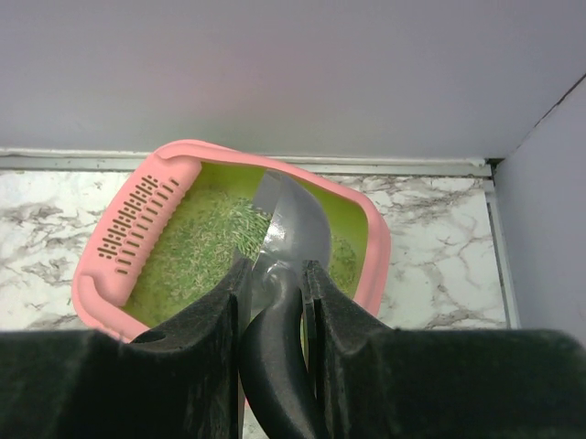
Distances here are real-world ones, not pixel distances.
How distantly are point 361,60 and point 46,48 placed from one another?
36.1 centimetres

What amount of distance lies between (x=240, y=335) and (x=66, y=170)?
0.619 meters

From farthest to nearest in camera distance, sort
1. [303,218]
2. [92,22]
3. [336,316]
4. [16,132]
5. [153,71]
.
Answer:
[16,132] → [153,71] → [92,22] → [303,218] → [336,316]

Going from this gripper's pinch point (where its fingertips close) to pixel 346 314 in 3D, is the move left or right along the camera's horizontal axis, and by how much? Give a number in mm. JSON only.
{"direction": "right", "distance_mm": 20}

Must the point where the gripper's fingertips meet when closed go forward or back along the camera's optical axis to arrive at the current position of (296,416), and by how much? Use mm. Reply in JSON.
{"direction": "back", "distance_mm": 57}

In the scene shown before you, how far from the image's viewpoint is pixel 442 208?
553 millimetres

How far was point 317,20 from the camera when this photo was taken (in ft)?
1.197

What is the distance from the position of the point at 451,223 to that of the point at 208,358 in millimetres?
543

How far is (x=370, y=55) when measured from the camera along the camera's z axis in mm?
405

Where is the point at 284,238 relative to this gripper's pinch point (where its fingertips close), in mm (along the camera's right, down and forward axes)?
(2, -10, 17)

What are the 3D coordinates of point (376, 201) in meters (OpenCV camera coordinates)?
(0.127, -0.030, 0.560)

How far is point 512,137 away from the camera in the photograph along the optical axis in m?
0.538

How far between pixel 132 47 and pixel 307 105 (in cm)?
22.1

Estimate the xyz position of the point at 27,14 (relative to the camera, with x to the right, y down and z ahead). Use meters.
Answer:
(-0.275, -0.214, 0.368)

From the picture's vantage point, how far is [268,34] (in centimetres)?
38.3

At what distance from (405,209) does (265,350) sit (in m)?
0.484

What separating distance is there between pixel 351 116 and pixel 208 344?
1.565 feet

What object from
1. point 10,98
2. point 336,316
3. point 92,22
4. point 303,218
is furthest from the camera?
point 10,98

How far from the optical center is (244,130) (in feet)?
1.777

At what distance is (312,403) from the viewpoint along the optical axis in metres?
0.097

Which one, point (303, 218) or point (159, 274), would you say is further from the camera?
point (159, 274)

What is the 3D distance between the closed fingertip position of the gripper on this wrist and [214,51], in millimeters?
342

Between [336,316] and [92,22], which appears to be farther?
[92,22]

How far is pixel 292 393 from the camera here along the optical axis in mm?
97

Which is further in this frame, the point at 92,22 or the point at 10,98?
the point at 10,98

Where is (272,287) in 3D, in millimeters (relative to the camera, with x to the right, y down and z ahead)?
(-9, 26, 144)

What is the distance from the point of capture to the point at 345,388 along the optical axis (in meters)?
0.052
